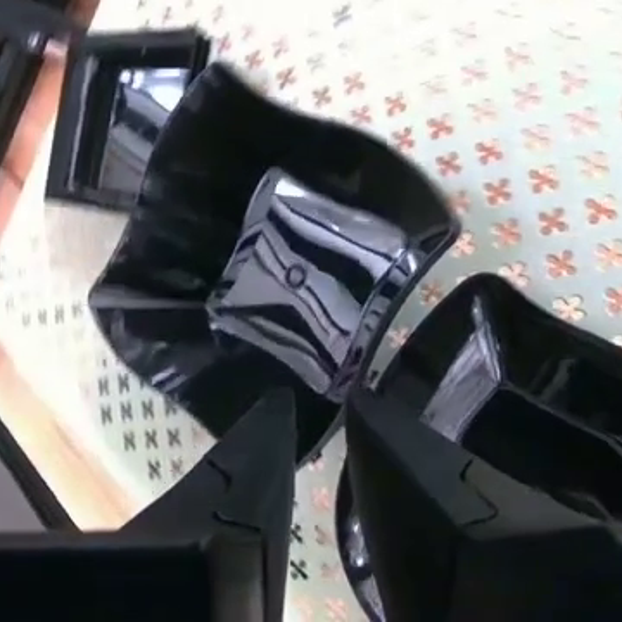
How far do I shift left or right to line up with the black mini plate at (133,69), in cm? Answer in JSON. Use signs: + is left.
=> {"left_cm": 6}
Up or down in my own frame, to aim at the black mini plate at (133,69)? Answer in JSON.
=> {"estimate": "up"}
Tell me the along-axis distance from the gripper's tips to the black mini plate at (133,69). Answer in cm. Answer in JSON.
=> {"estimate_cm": 12}
